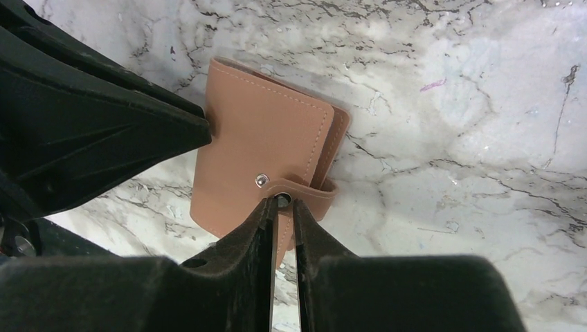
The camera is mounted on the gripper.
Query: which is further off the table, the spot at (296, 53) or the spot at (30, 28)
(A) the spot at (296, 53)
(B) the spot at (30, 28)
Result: B
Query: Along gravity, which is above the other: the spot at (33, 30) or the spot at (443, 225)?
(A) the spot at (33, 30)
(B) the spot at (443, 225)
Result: A
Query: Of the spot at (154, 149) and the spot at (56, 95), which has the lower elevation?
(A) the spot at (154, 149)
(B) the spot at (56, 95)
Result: A
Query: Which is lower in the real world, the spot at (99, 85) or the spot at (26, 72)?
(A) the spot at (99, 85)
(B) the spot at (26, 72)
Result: A
